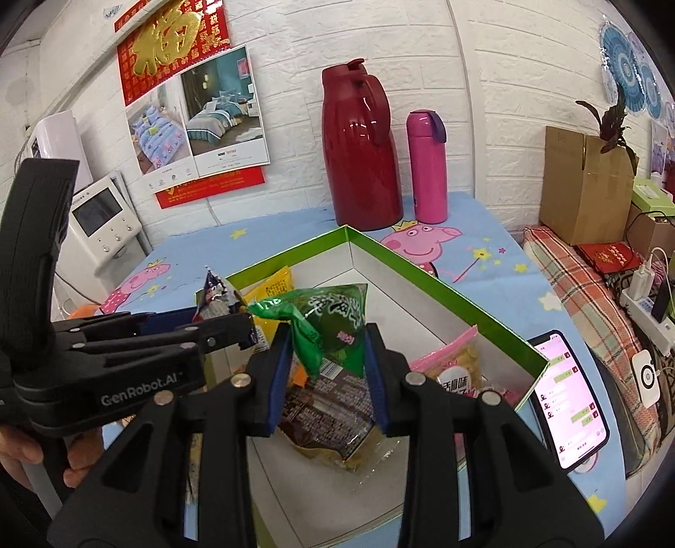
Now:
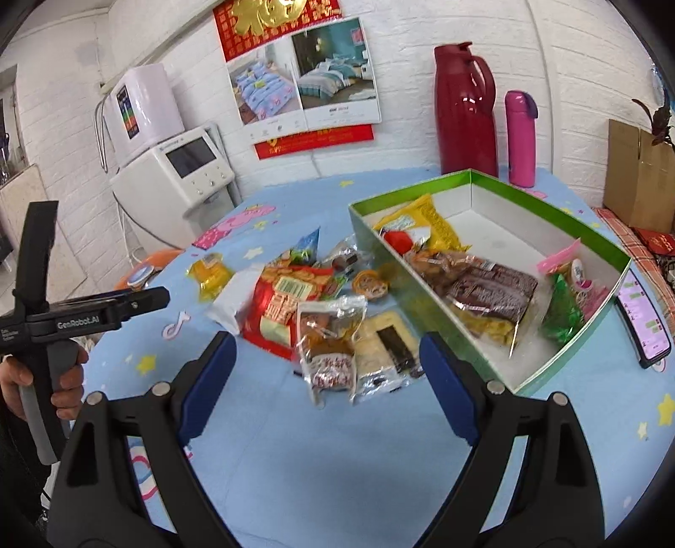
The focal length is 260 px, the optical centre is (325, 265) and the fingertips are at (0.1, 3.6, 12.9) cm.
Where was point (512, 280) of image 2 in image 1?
[355, 396]
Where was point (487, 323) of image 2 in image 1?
[315, 450]
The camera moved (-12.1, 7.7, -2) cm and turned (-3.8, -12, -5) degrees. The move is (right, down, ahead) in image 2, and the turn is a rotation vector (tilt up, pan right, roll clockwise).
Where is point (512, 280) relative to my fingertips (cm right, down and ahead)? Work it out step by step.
In image 1: (355, 396)
Lens distortion: too large to triangulate
Depth ~ 19.5 cm
Right of the camera ~ 17.4 cm
Down from the camera ~ 1.4 cm
Offset = (right, down, depth) - fingertips = (17.4, 1.4, 19.5) - (0.1, 3.6, 12.9) = (17.3, -2.2, 6.6) cm
Is that point where the fingertips would close? no
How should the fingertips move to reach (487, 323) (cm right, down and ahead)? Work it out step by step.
In image 1: (315, 450)
Lens distortion: too large to triangulate
Depth ~ 18.4 cm
Right of the camera ~ 13.7 cm
Down from the camera ~ 5.0 cm
Offset = (right, down, depth) - fingertips = (13.7, 5.0, 18.4) - (0.1, 3.6, 12.9) = (13.6, 1.4, 5.5) cm
Is that point where the fingertips would close? no
